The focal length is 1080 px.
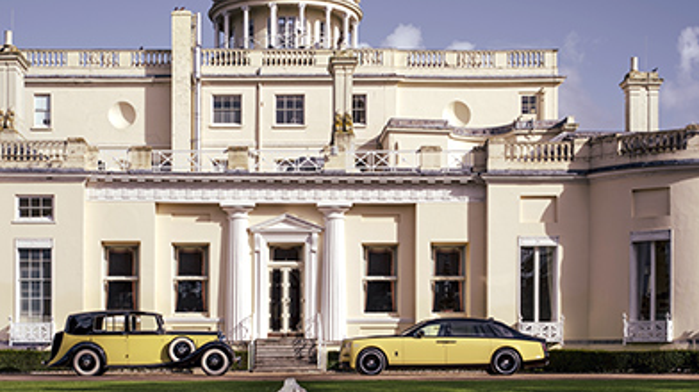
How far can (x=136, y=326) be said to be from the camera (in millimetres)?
27530

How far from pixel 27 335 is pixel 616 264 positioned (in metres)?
18.3

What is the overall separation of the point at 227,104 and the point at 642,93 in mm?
16408

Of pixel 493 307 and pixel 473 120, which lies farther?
pixel 473 120

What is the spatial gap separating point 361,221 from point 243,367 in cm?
726

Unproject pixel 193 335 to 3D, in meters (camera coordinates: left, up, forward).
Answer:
(4.04, -3.62, 27.64)

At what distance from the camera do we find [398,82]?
45.6 meters

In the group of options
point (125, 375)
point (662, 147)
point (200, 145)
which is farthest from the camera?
point (200, 145)

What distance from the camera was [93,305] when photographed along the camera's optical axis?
110ft

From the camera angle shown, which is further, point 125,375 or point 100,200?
point 100,200

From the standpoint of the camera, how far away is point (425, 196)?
115 feet

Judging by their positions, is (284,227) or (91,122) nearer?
(284,227)

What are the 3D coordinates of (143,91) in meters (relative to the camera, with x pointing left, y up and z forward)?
(8.63, 4.37, 45.00)

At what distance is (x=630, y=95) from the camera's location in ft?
138

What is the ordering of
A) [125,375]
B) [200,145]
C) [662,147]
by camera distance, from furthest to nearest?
[200,145]
[662,147]
[125,375]

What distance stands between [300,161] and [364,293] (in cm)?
714

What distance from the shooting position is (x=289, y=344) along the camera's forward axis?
31.9 meters

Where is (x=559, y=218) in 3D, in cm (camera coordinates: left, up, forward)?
(-663, -72, 3467)

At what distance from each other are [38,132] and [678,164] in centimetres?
2549

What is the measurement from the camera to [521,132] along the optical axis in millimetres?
42887

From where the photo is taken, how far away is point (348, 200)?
34.9m

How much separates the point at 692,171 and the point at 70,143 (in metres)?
18.9

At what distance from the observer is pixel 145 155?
115 ft
